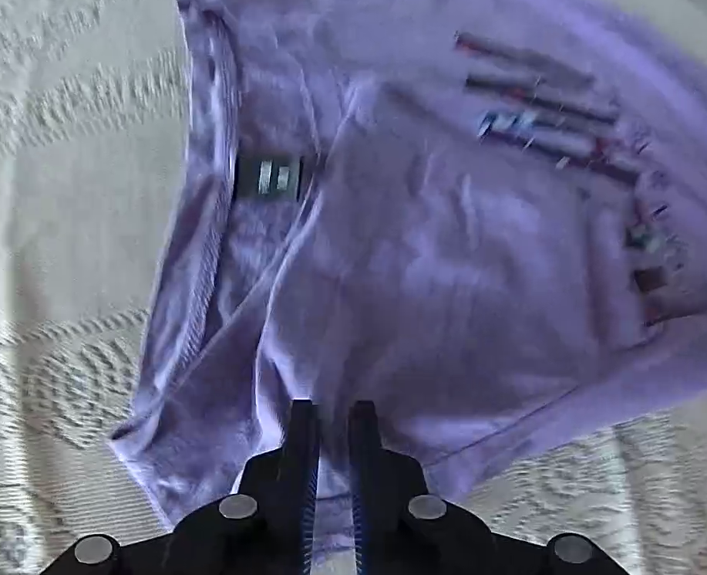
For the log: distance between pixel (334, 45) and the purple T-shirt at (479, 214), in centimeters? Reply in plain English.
The estimated distance from the purple T-shirt at (479, 214) to pixel (334, 45) is 12cm.
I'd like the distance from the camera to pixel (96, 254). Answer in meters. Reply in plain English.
In this image, the depth of pixel (96, 254) is roughly 0.17m.
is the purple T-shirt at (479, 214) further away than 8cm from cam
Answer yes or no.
Yes
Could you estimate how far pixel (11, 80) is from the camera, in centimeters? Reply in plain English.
From the lens, pixel (11, 80) is about 19cm away.
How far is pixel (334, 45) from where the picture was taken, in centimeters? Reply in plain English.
The camera is separated from pixel (334, 45) by 22cm.
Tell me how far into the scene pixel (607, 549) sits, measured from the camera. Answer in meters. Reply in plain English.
Along the camera's viewing axis, pixel (607, 549) is 0.16m out.
